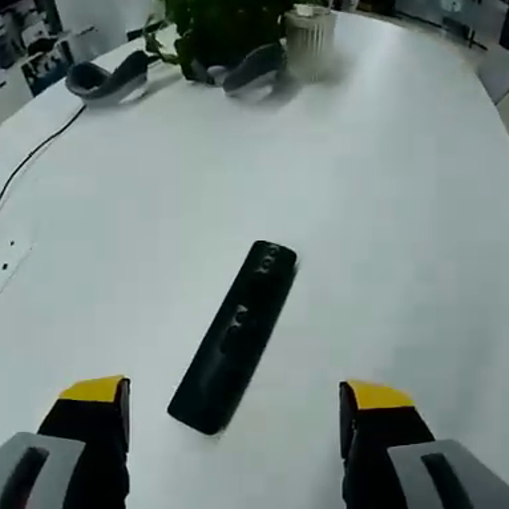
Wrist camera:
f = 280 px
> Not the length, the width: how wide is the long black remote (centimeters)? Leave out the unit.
4.0
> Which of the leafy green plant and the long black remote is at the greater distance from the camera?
leafy green plant
